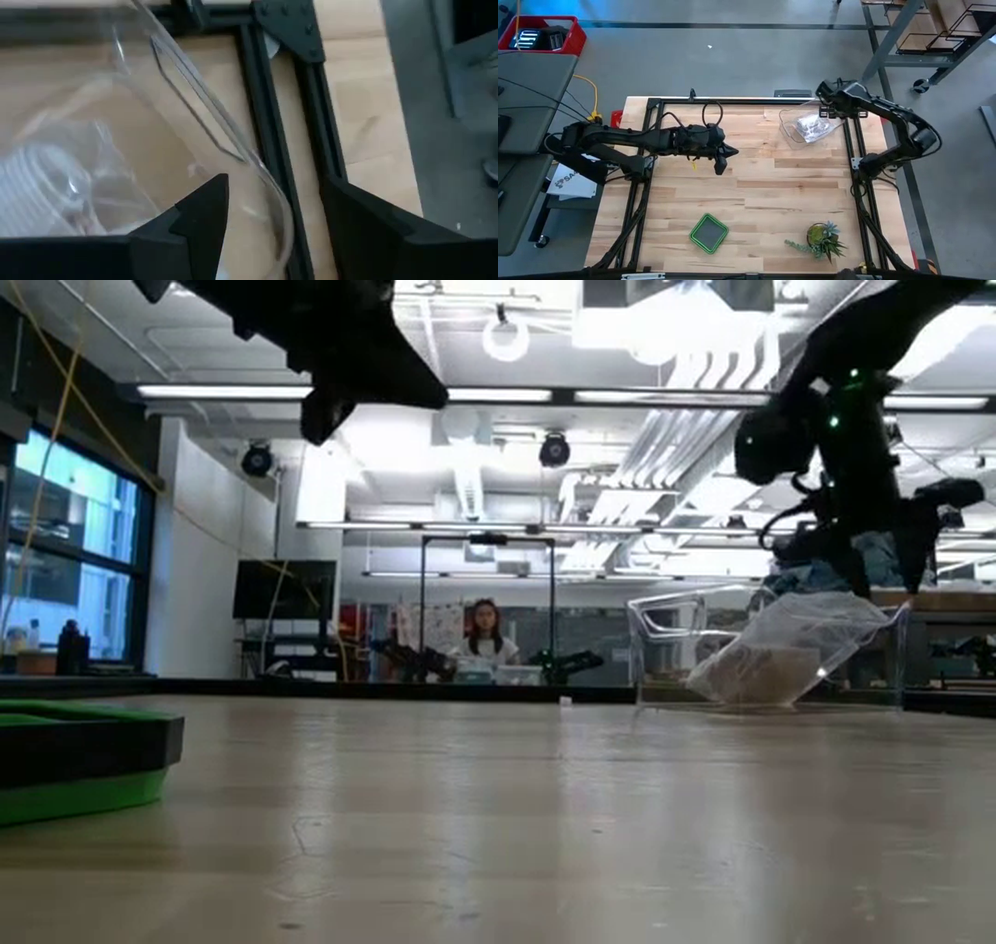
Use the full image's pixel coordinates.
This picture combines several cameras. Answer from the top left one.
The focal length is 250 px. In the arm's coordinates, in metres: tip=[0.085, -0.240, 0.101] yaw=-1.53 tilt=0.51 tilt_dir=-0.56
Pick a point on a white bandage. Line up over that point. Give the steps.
White bandage: pixel (31, 187)
Spot straight below the gripper: (225, 169)
Gap right in the picture ~ -0.137 m
Gap up in the picture ~ -0.010 m
Picture right, in the arm's axes = (cos(yaw), sin(yaw)) = (cos(-1.53), sin(-1.53)) = (0.041, -0.999)
Picture up, in the arm's axes = (-sin(yaw), cos(yaw)) = (0.999, 0.041)
Move = gap right * picture right + gap up * picture up = -0.137 * (0.041, -0.999) + (-0.010) * (0.999, 0.041) = (-0.016, 0.136) m
New position = tip + move = (0.085, -0.240) + (-0.016, 0.136) = (0.069, -0.104) m
Length of the move = sqrt((-0.016)**2 + 0.136**2) = 0.137 m
Already lined up (within 0.02 m)? 0.137 >= 0.02, so no
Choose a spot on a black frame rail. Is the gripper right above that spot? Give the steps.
Black frame rail: pixel (273, 93)
Spot straight below the gripper: (225, 169)
Gap right in the picture ~ 0.039 m
Gap up in the picture ~ 0.066 m
Picture right, in the arm's axes = (cos(yaw), sin(yaw)) = (cos(-1.53), sin(-1.53)) = (0.041, -0.999)
Picture up, in the arm's axes = (-sin(yaw), cos(yaw)) = (0.999, 0.041)
Move = gap right * picture right + gap up * picture up = 0.039 * (0.041, -0.999) + 0.066 * (0.999, 0.041) = (0.068, -0.036) m
New position = tip + move = (0.085, -0.240) + (0.068, -0.036) = (0.153, -0.276) m
Length of the move = sqrt(0.068**2 + (-0.036)**2) = 0.077 m
Lined up (within 0.02 m)? 0.077 >= 0.02, so no
